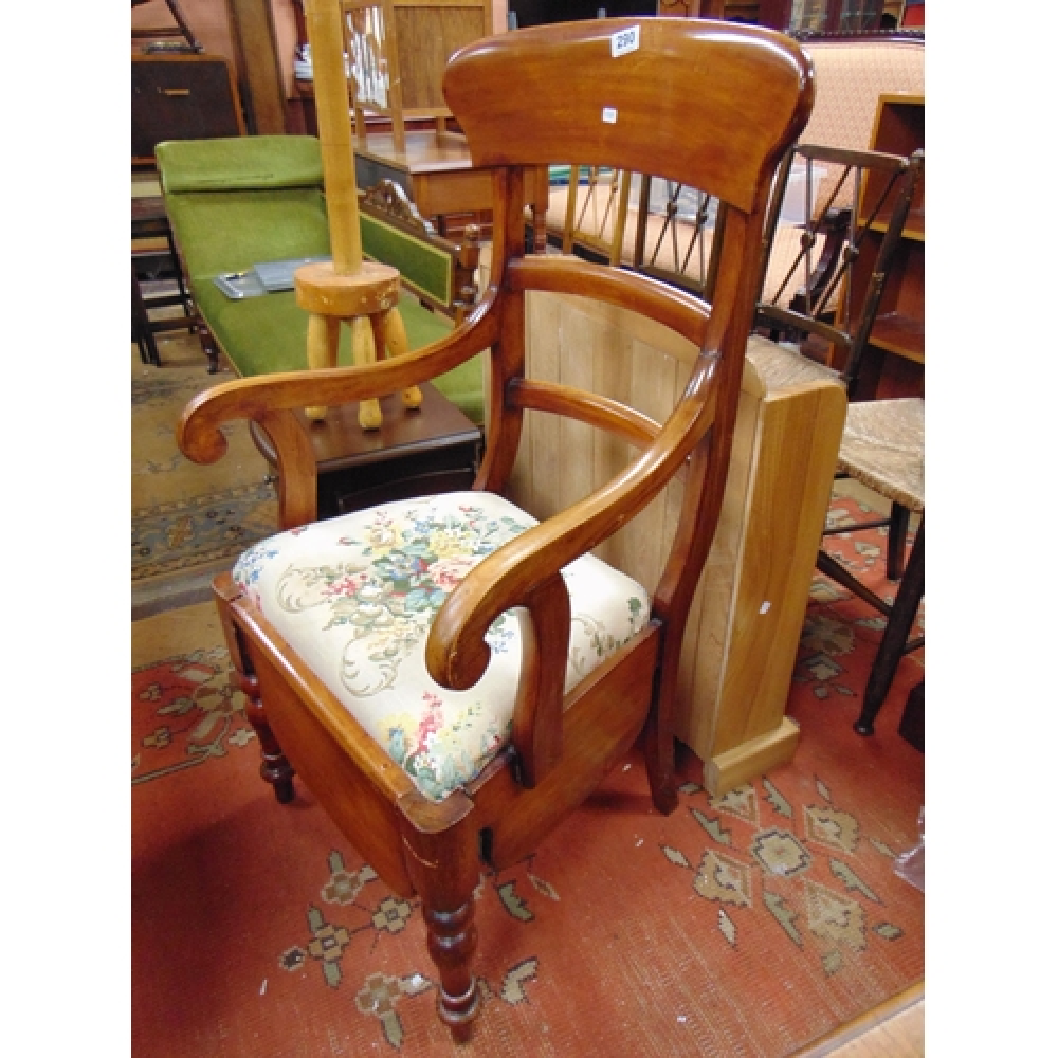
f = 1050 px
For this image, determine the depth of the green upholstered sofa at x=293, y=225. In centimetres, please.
303.9 centimetres
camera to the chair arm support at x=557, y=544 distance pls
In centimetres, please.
92.6 centimetres
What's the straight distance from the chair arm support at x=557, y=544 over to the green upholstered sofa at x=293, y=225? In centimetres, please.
240.0 centimetres
